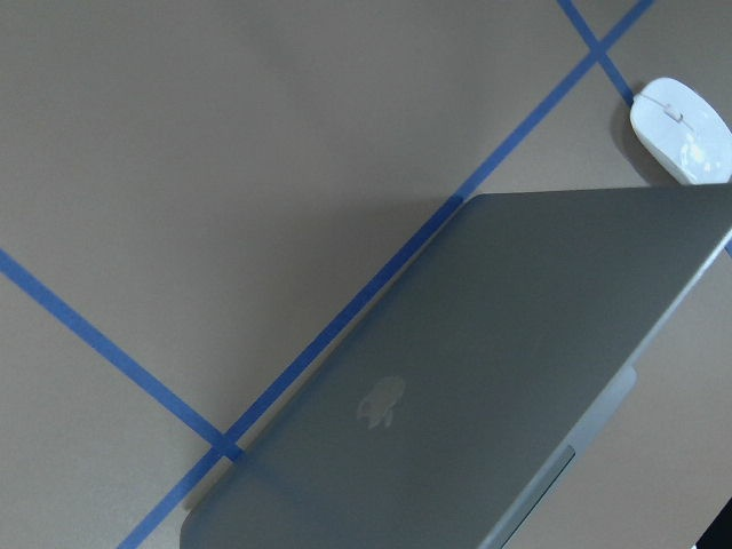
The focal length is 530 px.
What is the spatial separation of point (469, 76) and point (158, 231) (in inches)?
9.49

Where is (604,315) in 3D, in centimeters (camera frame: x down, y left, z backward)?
(1.5, -9.3, -20.8)

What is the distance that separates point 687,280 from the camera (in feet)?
0.626

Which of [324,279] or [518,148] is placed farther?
[518,148]

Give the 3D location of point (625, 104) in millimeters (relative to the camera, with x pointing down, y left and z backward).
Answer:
(-137, -207, -423)

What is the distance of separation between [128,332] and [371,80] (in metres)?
0.229

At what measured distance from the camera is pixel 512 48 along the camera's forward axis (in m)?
0.391

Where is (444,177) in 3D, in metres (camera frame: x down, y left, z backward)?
(-0.072, -0.057, -0.384)

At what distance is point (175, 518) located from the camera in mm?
349

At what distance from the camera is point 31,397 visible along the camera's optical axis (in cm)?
31.9

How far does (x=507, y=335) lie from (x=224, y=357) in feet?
0.633

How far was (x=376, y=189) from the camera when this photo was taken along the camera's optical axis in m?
0.371

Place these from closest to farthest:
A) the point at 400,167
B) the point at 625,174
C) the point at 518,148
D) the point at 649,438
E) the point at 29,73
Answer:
the point at 29,73 → the point at 400,167 → the point at 518,148 → the point at 625,174 → the point at 649,438

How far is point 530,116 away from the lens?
1.312 feet

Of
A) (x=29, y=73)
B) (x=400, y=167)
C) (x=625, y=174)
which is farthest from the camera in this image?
(x=625, y=174)

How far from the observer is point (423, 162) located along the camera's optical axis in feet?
1.244

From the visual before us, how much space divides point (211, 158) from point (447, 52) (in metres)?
0.182

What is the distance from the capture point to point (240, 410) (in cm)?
35.7

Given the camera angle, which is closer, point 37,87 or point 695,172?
point 37,87

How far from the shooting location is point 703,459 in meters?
0.479

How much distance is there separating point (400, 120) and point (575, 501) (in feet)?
1.116

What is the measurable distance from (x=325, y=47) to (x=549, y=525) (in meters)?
0.408
